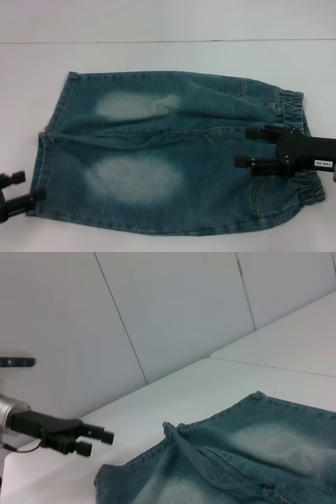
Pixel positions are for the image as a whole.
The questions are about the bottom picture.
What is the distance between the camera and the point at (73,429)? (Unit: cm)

47.0 centimetres.

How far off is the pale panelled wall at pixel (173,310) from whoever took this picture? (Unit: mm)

895 millimetres.

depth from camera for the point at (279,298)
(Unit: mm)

1023 millimetres.

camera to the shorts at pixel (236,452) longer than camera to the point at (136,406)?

No.

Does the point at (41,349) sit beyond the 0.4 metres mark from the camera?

Yes.

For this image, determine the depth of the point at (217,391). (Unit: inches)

26.5 inches.

